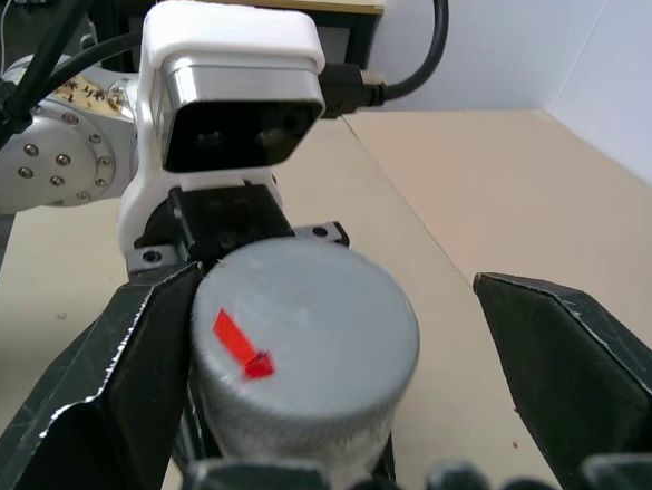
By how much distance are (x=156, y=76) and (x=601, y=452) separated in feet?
0.392

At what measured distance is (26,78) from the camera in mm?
125

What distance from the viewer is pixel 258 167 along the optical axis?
15.1 centimetres

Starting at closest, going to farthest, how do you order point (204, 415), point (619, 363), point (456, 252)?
1. point (619, 363)
2. point (204, 415)
3. point (456, 252)

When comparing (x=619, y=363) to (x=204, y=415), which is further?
(x=204, y=415)

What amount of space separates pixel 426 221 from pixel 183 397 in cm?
43.3

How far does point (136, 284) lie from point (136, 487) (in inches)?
1.23

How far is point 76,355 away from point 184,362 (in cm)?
2.3

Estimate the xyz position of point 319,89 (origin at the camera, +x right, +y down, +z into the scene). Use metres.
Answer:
(-0.002, -0.042, 0.120)

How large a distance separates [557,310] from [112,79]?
0.672ft

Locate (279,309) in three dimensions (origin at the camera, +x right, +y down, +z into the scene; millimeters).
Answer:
(-9, 13, 88)

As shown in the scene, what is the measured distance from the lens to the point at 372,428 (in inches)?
3.19

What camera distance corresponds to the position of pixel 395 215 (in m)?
0.490

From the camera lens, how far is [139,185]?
0.144 m

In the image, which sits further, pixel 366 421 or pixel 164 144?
pixel 164 144

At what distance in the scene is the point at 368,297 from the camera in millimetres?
95

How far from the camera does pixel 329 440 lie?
0.076 m

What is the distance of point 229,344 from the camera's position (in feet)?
0.266

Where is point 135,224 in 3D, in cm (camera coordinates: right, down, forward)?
(-6.7, -0.7, 15.2)

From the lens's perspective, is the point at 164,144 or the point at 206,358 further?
the point at 164,144

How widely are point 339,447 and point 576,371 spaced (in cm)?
4.1

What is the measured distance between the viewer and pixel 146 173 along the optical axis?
0.138 m

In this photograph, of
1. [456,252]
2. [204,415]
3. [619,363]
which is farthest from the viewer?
[456,252]
